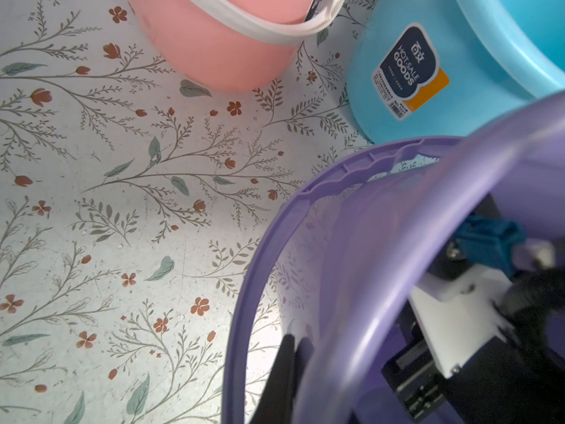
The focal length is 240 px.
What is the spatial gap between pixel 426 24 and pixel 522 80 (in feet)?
0.234

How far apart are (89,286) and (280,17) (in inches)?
10.32

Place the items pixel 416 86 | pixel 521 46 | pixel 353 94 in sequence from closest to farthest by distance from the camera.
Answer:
pixel 521 46 → pixel 416 86 → pixel 353 94

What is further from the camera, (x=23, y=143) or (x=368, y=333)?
(x=23, y=143)

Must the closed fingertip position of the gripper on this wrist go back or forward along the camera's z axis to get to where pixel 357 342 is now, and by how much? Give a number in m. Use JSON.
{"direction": "back", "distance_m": 0.049}

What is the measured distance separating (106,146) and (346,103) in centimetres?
27.0

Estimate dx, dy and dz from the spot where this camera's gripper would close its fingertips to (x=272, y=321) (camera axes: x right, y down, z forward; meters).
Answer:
(-0.017, 0.057, 0.157)

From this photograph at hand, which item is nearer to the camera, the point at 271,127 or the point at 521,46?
the point at 521,46

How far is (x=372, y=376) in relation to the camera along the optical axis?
7.9 cm

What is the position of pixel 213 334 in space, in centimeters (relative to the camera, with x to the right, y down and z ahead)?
(-6.6, 11.2, 23.9)

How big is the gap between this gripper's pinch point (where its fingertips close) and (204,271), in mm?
173

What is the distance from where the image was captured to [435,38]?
0.159m

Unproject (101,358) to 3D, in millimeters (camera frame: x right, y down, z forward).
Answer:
(-157, 119, 221)

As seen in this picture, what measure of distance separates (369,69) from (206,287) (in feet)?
0.852

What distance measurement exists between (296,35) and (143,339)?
272 millimetres

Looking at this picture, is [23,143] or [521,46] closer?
[521,46]

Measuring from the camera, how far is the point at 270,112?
0.281 m

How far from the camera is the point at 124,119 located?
0.249 meters

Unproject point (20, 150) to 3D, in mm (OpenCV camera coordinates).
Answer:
(-229, -51, 229)

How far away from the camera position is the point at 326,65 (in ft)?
0.999

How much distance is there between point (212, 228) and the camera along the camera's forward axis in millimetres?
252

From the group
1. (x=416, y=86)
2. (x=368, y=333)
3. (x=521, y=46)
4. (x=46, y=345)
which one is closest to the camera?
(x=368, y=333)

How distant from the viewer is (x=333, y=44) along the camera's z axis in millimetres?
311

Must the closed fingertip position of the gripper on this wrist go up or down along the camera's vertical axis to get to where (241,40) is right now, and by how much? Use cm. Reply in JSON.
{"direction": "up", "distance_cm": 17.0}

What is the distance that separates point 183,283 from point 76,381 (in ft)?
0.351

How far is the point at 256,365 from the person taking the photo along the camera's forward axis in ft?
0.794

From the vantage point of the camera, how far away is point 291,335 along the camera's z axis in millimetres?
81
